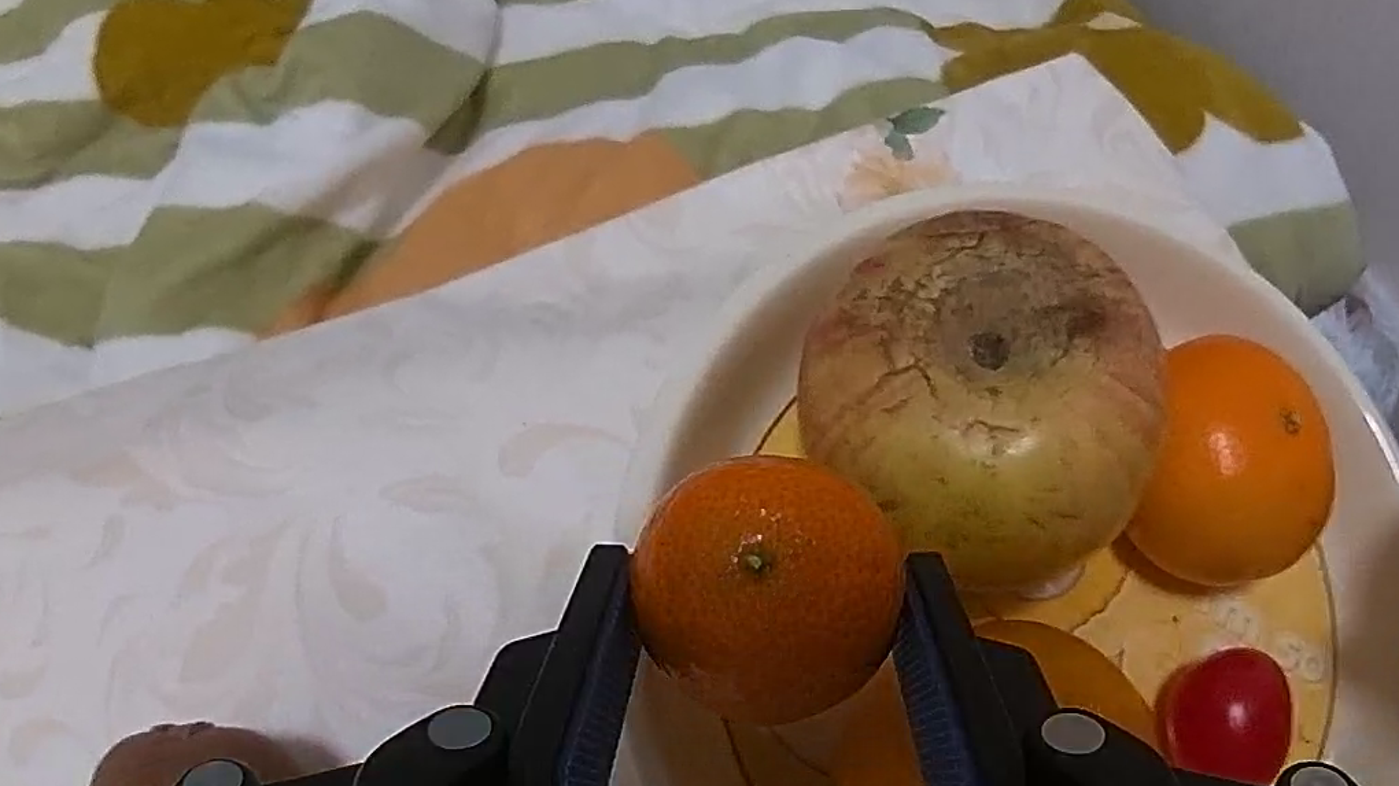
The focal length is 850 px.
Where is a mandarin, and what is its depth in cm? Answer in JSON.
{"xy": [763, 567], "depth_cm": 9.7}
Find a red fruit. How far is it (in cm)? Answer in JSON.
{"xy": [1228, 708], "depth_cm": 14.3}
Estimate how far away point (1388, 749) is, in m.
0.145
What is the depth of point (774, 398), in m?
0.177
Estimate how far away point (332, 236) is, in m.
0.371
